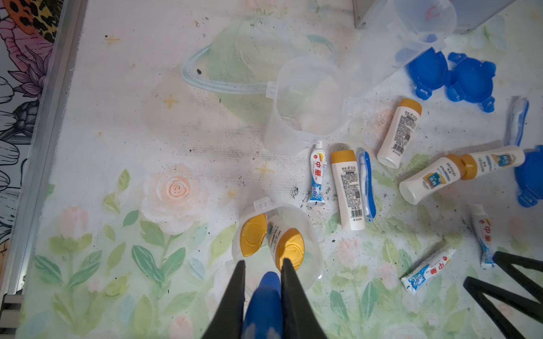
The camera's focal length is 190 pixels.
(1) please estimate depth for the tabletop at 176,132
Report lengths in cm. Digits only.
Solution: 30.2
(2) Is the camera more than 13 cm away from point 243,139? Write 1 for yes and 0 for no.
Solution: 1
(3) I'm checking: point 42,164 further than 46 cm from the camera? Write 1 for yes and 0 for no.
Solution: 0
